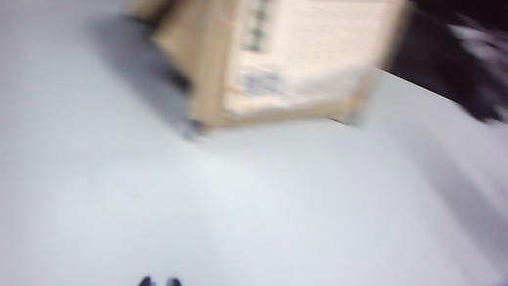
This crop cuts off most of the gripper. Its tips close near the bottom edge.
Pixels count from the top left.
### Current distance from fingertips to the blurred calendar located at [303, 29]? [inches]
~10.5 inches

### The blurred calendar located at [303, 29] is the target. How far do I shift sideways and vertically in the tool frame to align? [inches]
right by 3.2 inches; down by 1.2 inches

